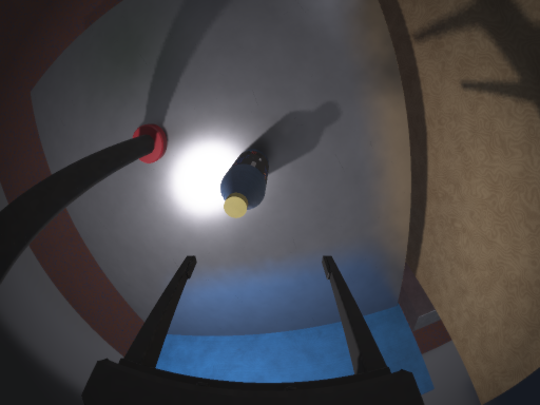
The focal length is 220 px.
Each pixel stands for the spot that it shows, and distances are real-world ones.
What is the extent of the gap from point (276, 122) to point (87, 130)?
510 millimetres

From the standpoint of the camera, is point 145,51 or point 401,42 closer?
point 145,51

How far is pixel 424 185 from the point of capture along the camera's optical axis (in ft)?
1.958

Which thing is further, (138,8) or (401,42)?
(401,42)

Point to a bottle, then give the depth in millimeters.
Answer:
[245,182], 295 millimeters

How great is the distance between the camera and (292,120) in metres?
0.411

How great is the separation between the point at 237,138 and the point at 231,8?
0.939 ft

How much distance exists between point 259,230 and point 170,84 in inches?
15.52

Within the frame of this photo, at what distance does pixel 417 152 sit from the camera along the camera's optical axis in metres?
0.597

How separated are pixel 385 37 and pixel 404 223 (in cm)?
45.7

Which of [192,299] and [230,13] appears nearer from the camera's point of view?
[230,13]

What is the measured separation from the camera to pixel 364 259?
0.553m

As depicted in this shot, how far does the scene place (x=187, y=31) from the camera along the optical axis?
0.329 meters

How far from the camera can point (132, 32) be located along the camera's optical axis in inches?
12.52

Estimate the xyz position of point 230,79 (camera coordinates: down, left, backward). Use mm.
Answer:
(-244, 78, -378)

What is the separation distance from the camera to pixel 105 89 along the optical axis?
1.228 ft

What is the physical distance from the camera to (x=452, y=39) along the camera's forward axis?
25.2 cm

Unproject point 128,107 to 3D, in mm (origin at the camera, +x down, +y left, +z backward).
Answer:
(-223, 332, -397)
